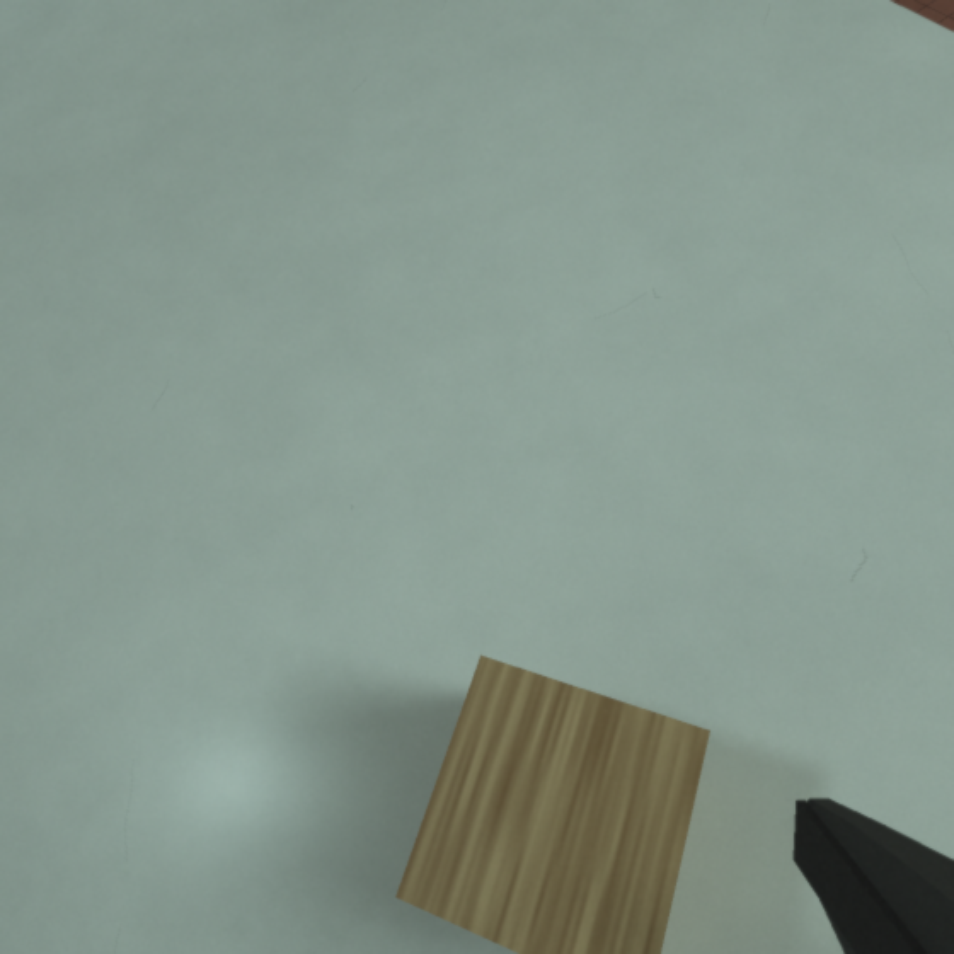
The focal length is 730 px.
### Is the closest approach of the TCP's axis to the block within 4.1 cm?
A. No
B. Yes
A

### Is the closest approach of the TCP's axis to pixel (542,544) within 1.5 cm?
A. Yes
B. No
B

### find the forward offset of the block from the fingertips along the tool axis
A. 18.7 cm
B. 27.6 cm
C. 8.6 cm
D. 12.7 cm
C

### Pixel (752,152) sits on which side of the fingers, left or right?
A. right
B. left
A

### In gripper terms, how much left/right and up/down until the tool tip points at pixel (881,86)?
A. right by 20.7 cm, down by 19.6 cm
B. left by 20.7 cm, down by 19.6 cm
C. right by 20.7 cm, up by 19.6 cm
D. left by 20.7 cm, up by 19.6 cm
C

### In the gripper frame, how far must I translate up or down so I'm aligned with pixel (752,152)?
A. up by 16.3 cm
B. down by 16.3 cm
A

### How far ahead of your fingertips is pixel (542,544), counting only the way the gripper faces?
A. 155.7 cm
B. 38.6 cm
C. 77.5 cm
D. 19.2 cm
D

